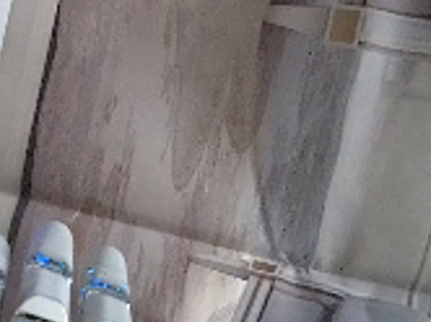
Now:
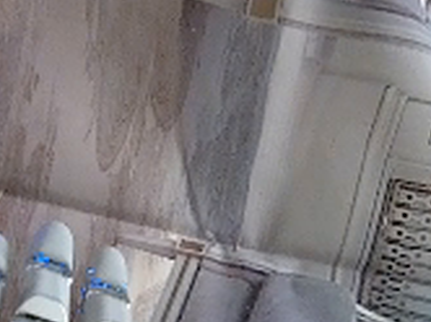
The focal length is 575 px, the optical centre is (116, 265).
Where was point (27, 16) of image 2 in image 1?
[107, 42]
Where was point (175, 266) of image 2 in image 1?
[247, 286]
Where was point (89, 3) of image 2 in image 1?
[167, 29]
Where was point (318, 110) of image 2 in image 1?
[397, 134]
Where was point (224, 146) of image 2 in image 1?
[299, 169]
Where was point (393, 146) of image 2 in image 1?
out of view
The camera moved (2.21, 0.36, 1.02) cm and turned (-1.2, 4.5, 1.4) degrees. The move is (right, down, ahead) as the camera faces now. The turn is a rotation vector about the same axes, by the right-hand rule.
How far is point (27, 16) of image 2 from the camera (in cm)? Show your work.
In image 1: (107, 42)
Lens distortion: small, but non-square pixels can throw off triangulation
Estimated depth ~ 45.6 cm
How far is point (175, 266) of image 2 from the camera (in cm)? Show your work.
In image 1: (247, 286)
Lens distortion: small
Without the rotation = (247, 286) rotated by (1.2, -4.5, -1.4) degrees = (201, 271)
Parallax in x = 201 - 175 = 26 px
Pixels from centre = 201 - 116 = 85 px
Depth = (focal length * move right - pixels from centre * move ahead) / parallax = (575 * 2.21 - 85 * 1.02) / 26 = (1270.75 - 86.7) / 26 = 1184.05 / 26 = 45.5 cm
